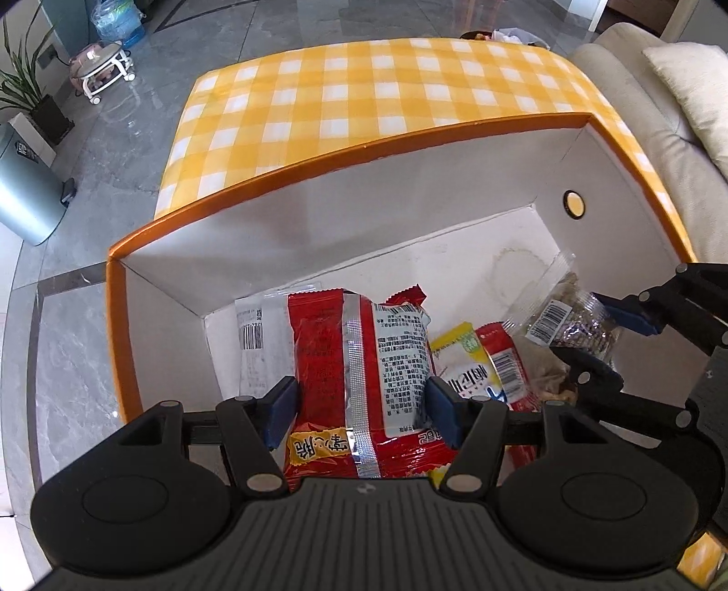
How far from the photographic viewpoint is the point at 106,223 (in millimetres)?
728

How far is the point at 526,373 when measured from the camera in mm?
182

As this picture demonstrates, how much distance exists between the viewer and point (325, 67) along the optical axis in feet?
1.07

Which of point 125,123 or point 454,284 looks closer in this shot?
point 454,284

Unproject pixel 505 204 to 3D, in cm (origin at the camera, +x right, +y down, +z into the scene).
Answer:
(11.2, -8.0, 24.7)

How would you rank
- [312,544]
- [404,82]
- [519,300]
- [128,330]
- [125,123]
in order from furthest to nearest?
[125,123]
[404,82]
[519,300]
[128,330]
[312,544]

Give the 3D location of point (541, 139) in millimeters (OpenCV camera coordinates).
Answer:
(110, -103, 174)

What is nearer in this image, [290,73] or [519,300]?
[519,300]

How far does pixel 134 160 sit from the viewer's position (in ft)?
2.64

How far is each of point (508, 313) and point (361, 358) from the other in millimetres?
137

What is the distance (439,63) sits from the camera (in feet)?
1.08

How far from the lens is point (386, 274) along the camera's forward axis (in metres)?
0.24

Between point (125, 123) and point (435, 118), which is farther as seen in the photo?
point (125, 123)

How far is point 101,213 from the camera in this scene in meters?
0.74

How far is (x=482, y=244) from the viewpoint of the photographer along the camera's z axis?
24.8 cm

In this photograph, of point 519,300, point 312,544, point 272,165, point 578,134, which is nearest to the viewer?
point 312,544

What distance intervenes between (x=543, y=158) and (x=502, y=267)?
89mm

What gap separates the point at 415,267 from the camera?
242mm

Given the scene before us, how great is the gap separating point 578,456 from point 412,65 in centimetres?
41.5

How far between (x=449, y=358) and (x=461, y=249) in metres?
0.09

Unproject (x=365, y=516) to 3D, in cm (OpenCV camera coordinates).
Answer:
(0.0, 3.8, 5.2)

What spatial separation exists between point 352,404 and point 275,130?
27.4cm

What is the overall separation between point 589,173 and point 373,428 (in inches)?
8.27
